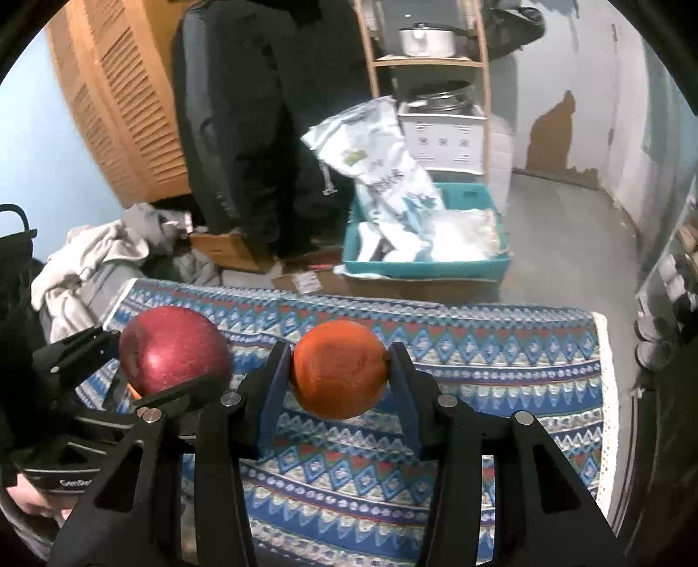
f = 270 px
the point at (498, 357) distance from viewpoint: 0.334 m.
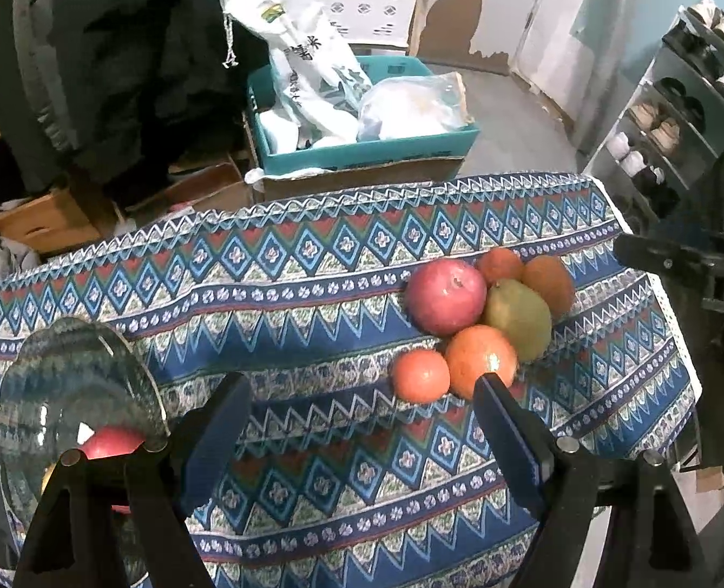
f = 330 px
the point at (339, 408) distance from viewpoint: 0.257 m.
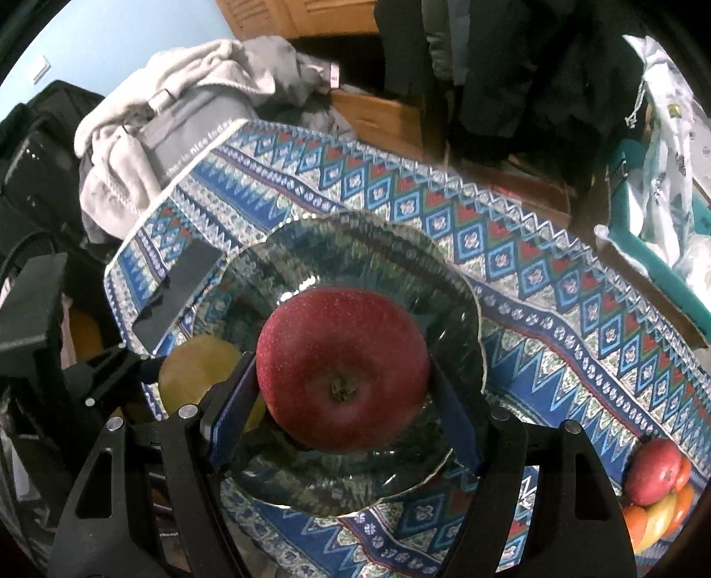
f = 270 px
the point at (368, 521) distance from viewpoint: 0.152 m.
